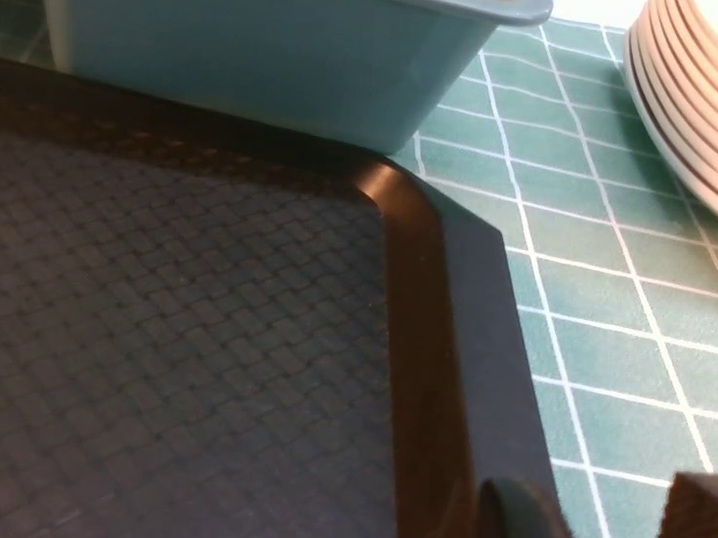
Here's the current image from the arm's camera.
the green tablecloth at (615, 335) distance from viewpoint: 37.1 cm
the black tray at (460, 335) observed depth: 28.1 cm
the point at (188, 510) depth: 23.6 cm
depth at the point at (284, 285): 32.3 cm
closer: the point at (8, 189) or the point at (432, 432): the point at (432, 432)
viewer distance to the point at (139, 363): 27.2 cm
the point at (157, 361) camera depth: 27.5 cm
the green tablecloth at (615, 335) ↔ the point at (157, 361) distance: 19.3 cm
